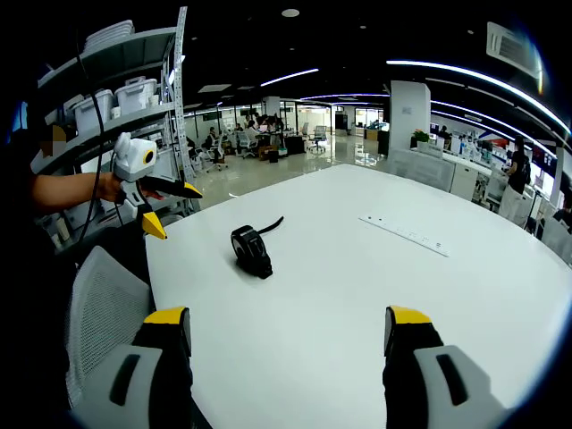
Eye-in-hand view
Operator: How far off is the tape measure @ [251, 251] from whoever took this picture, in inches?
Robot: 13.8 in
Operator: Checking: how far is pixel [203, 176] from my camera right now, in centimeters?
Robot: 408.2 cm
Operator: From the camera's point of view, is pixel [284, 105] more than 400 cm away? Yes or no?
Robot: yes
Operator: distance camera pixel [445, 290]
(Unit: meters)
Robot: 0.275 m
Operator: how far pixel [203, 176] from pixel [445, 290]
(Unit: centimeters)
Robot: 464.0 cm
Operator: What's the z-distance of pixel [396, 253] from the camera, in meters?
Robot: 0.396 m
